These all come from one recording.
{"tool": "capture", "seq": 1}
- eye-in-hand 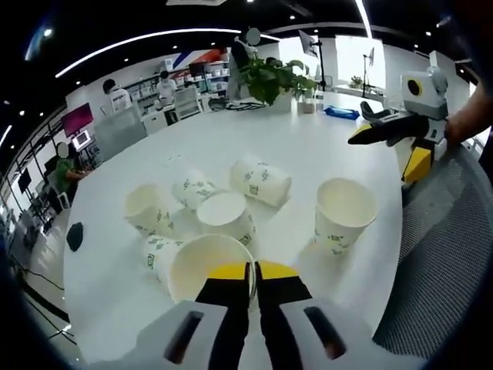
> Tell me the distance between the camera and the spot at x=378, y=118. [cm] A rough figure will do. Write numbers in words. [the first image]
fifty-four centimetres
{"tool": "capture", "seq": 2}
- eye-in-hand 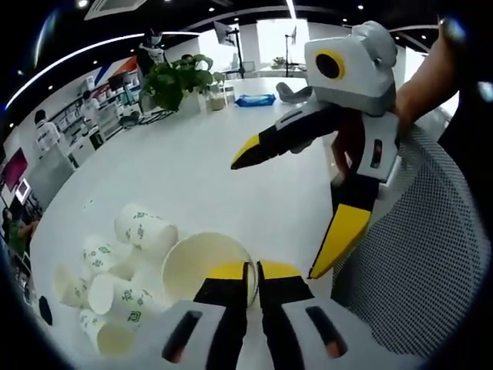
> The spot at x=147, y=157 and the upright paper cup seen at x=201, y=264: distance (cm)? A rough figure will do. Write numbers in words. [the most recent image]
forty-four centimetres
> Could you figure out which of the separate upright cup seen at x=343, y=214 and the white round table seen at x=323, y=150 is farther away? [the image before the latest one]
the white round table
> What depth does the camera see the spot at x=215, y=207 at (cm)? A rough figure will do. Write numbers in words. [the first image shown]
sixteen centimetres
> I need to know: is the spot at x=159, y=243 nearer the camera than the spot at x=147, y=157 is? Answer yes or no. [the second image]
yes
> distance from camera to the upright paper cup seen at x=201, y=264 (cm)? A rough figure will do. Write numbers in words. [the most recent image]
twelve centimetres
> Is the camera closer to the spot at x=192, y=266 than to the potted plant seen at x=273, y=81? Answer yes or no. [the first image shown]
yes
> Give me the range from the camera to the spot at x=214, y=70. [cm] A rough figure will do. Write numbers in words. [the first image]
four hundred fifty-seven centimetres
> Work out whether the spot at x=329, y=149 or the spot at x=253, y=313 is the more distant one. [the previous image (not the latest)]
the spot at x=329, y=149
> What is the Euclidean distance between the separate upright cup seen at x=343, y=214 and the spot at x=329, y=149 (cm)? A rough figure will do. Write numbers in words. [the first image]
twenty-nine centimetres
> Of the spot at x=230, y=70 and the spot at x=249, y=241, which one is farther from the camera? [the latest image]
the spot at x=230, y=70
